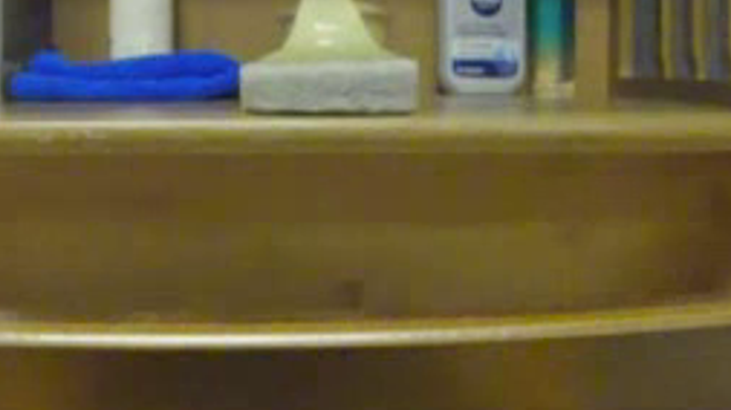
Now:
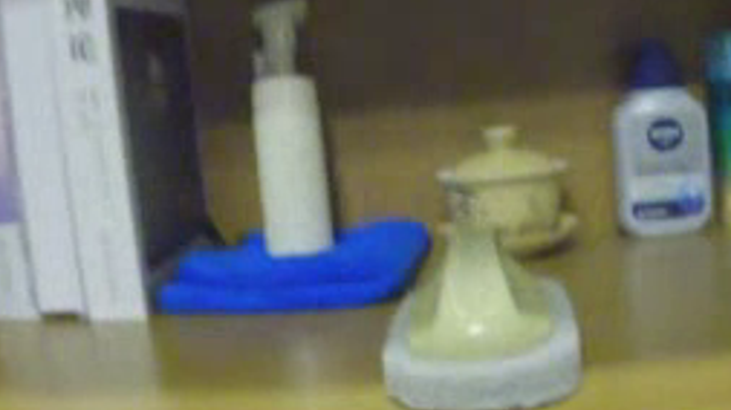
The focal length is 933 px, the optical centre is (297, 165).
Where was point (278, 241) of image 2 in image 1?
[124, 49]
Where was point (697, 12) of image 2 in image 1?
out of view
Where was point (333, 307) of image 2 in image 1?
[172, 99]
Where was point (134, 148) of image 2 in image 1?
out of view
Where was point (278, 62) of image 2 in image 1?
out of view
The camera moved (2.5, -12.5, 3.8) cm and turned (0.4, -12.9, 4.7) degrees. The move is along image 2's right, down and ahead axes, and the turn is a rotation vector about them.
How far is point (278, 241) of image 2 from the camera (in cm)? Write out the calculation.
In image 1: (124, 49)
Lens distortion: too large to triangulate
Depth: about 59.5 cm
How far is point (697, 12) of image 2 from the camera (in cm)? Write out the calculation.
In image 1: out of view, so can't triangulate
Depth: about 58.4 cm
